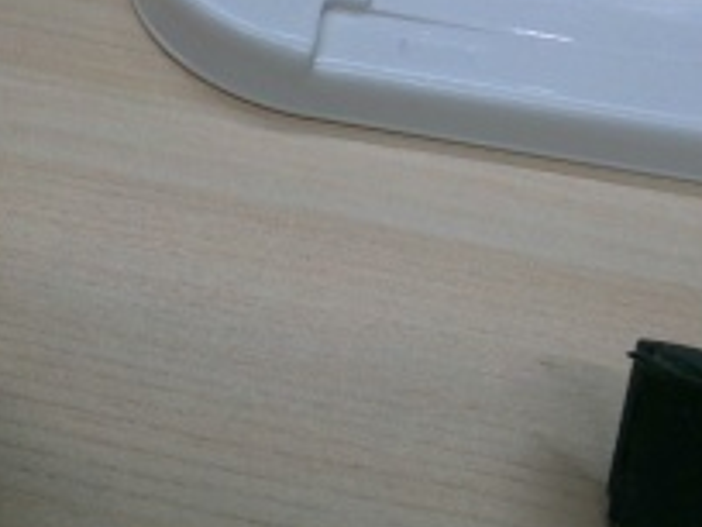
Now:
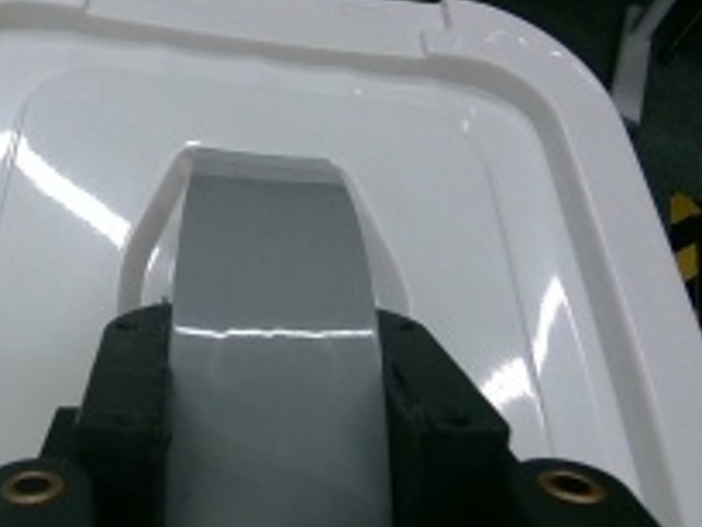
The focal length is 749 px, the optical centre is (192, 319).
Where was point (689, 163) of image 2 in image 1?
out of view
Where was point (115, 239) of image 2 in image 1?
out of view
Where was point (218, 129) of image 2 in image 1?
out of view
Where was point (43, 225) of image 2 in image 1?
out of view
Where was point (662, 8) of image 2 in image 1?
out of view
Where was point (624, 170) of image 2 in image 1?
out of view
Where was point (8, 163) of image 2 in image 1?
out of view
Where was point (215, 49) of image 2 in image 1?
out of view
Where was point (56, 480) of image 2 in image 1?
on the gripper
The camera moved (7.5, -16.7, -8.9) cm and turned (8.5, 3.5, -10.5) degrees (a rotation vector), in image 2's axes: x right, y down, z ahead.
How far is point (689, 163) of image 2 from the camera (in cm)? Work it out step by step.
Match in image 1: out of view, so can't triangulate
Depth: about 155.6 cm
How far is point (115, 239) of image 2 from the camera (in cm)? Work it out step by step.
Match in image 1: out of view, so can't triangulate
Depth: about 13.1 cm
